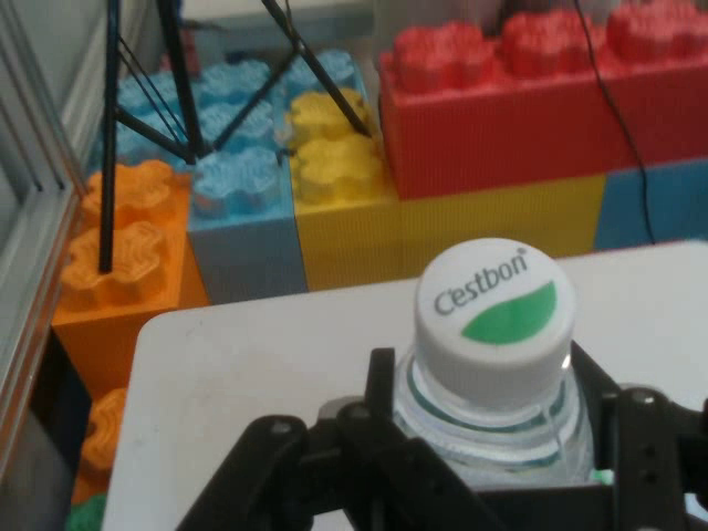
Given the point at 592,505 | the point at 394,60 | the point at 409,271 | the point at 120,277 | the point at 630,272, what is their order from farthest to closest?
the point at 409,271 > the point at 394,60 > the point at 120,277 > the point at 630,272 > the point at 592,505

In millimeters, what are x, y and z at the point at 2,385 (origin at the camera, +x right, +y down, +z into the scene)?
(-358, 123, 688)

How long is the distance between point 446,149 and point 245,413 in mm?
473

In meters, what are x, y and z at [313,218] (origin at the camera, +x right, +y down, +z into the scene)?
(-0.058, -0.065, 0.940)

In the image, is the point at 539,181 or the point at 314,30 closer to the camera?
the point at 539,181

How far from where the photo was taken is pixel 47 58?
1.115m

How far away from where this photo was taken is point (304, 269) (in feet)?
3.285

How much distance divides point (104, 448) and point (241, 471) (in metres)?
0.756

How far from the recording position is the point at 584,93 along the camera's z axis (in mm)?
863

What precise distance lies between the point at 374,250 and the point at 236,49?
0.541m

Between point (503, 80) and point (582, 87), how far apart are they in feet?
0.326

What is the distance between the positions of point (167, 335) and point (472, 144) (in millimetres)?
473

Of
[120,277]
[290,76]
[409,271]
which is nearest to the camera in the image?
[120,277]

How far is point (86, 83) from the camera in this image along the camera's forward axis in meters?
1.161

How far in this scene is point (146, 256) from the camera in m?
0.842

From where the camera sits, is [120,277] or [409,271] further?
[409,271]

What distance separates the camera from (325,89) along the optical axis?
41.29 inches

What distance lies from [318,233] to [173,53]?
1.039 feet

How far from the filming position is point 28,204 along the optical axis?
0.937 m

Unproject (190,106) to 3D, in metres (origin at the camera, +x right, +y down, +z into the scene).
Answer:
(-0.235, -0.227, 0.965)

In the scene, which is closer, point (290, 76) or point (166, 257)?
point (166, 257)

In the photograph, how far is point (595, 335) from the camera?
0.614 metres

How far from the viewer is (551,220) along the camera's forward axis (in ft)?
3.273
